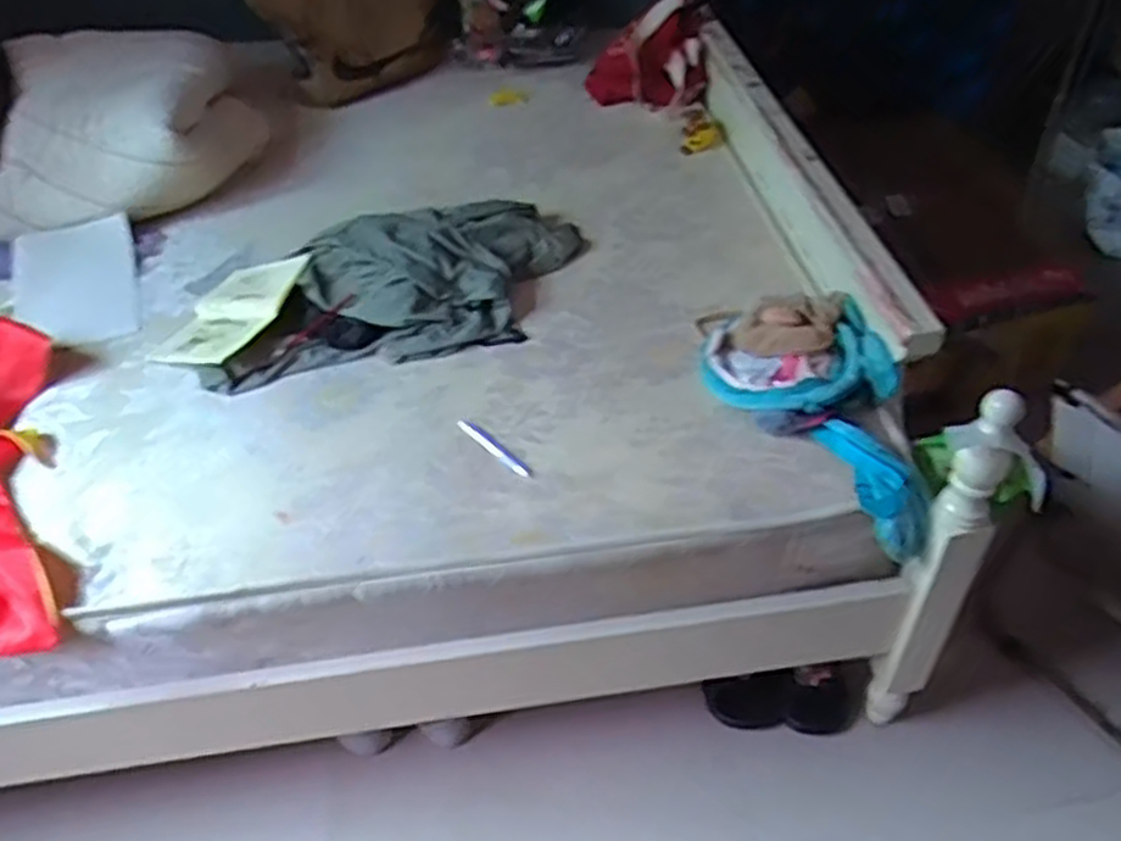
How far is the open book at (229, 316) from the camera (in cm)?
142.3
